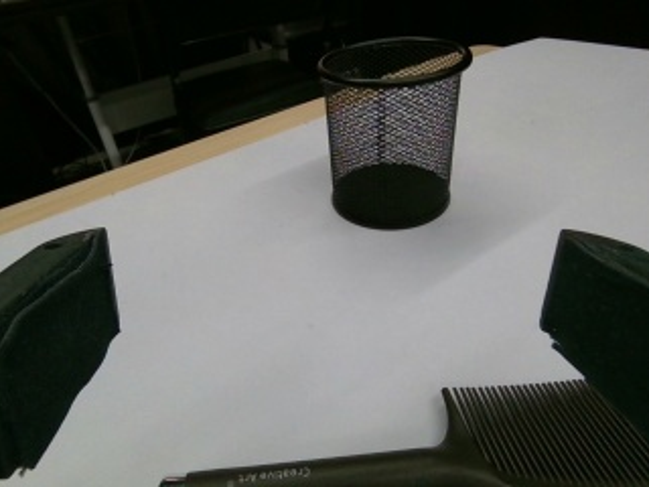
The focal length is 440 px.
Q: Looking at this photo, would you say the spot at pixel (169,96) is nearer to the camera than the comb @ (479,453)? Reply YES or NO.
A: NO
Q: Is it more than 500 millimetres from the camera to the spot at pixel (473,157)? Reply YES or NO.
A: NO
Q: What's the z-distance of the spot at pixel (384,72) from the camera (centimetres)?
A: about 30 centimetres
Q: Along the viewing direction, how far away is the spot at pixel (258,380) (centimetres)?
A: about 20 centimetres
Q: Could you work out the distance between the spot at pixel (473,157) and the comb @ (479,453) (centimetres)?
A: about 25 centimetres
